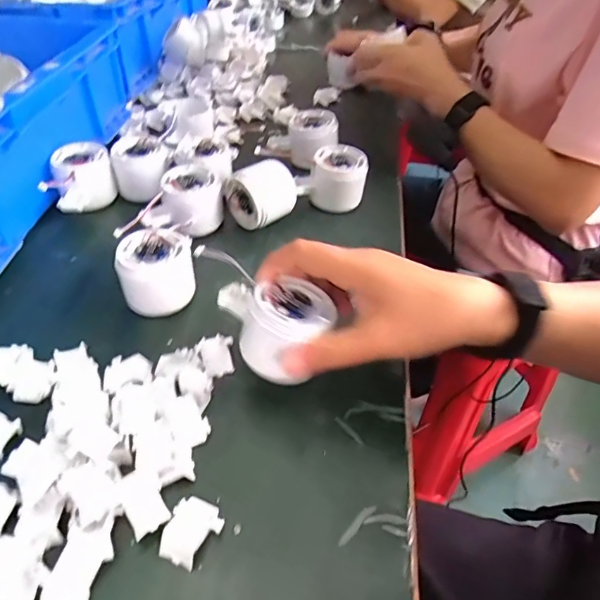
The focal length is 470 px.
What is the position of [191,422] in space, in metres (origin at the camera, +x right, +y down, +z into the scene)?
(-0.073, 0.082, 0.314)

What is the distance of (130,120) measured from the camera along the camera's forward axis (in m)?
0.639

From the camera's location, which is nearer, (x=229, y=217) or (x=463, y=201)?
(x=229, y=217)

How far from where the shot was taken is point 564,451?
1175 mm

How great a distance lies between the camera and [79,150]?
496 mm

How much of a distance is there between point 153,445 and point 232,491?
78mm

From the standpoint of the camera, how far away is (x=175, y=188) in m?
0.450

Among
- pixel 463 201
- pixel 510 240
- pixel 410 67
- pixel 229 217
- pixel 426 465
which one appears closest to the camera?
pixel 229 217

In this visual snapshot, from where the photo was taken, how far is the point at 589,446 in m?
1.167

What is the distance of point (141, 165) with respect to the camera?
49.6 centimetres

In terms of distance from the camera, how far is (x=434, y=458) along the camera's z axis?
990 mm

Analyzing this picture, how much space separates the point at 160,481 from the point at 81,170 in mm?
336

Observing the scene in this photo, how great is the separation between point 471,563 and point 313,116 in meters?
0.483

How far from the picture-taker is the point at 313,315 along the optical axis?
31.1 cm

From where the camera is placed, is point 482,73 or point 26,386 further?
point 482,73

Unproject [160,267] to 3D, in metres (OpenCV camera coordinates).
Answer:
(-0.110, -0.025, 0.371)

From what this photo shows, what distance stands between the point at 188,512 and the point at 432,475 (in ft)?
2.736

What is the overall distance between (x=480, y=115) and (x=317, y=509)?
0.446 m

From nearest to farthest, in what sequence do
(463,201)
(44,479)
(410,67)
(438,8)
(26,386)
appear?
(44,479), (26,386), (410,67), (463,201), (438,8)

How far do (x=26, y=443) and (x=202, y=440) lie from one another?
10.8cm

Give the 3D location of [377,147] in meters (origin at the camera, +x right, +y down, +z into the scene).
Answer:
(0.137, -0.269, 0.829)

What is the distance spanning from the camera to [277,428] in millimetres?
358

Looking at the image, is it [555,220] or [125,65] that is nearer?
[555,220]
